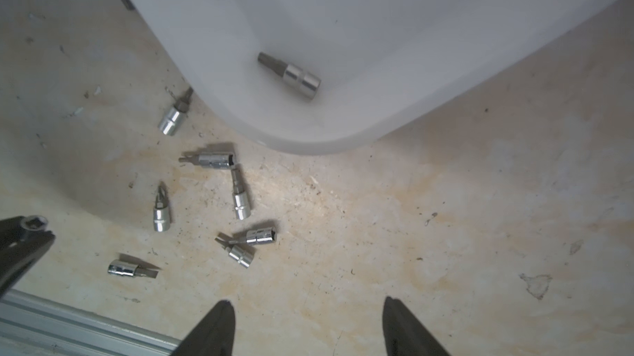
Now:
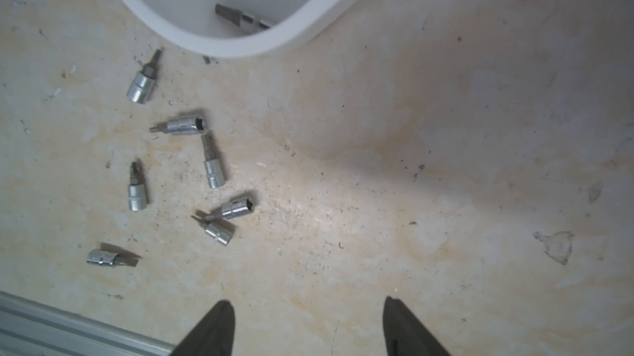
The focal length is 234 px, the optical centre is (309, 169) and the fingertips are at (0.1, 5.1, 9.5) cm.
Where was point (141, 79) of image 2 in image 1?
[174, 113]
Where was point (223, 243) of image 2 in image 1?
[246, 266]
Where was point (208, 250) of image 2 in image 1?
[227, 267]
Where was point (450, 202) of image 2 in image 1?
[455, 244]
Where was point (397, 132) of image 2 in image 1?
[417, 183]
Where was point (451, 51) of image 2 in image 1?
[477, 122]
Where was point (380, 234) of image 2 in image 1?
[389, 266]
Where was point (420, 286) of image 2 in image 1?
[418, 308]
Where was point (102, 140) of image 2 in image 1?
[126, 161]
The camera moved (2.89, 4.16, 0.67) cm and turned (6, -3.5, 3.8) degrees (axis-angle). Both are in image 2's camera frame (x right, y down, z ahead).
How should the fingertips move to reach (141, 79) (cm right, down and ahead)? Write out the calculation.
Match in image 1: (174, 113)
Lens distortion: small
Corrected for the turn = (174, 113) rotated by (-6, 3.5, -3.8) degrees = (192, 148)
Disparity in y = 148 − 79 = 69 px
Pixels from centre = 148 − 169 = -21 px
Depth = (focal length × move down − pixels from centre × move ahead) ÷ disparity = (234 × 4.16 − (-21) × 0.67) ÷ 69 = (973.44 − (-14.07)) ÷ 69 = 987.51 ÷ 69 = 14.3 cm
Right of the camera ≈ -10.3 cm
Down from the camera ≈ -5.2 cm
From the fingertips = (right, down, depth) − fingertips = (-10.3, -5.2, 14.3) − (0.1, 5.1, 9.5) = (-10.4, -10.3, 4.8) cm
Would closing now pinch that exact spot? no
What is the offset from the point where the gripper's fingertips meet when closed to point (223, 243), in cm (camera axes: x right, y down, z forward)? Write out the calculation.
Match in image 1: (246, 266)
Lens distortion: small
Corrected for the turn = (246, 266) rotated by (-6, 3.5, -3.8) degrees = (266, 298)
Disparity in y = 298 − 243 = 55 px
Pixels from centre = 298 − 169 = 129 px
Depth = (focal length × move down − pixels from centre × move ahead) ÷ disparity = (234 × 4.16 − 129 × 0.67) ÷ 55 = (973.44 − 86.43) ÷ 55 = 887.01 ÷ 55 = 16.1 cm
Right of the camera ≈ -5.9 cm
Down from the camera ≈ 4.8 cm
From the fingertips = (right, down, depth) − fingertips = (-5.9, 4.8, 16.1) − (0.1, 5.1, 9.5) = (-6.0, -0.3, 6.6) cm
Would closing now pinch that exact spot? no
